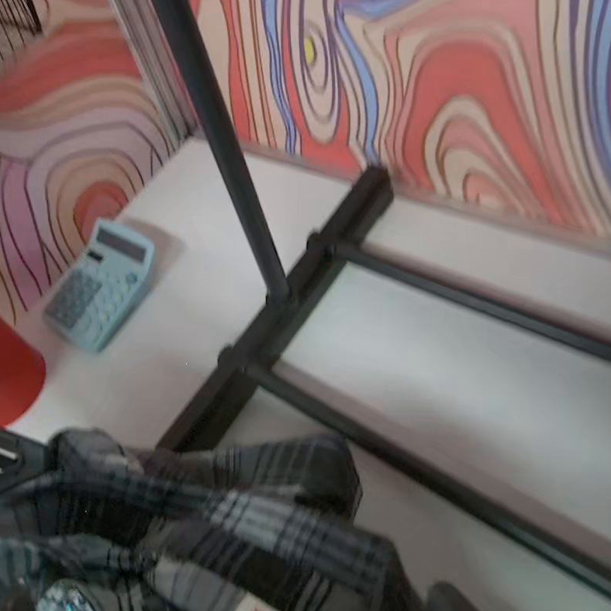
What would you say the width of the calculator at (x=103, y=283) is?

For the calculator at (x=103, y=283), the width is 15.2cm.

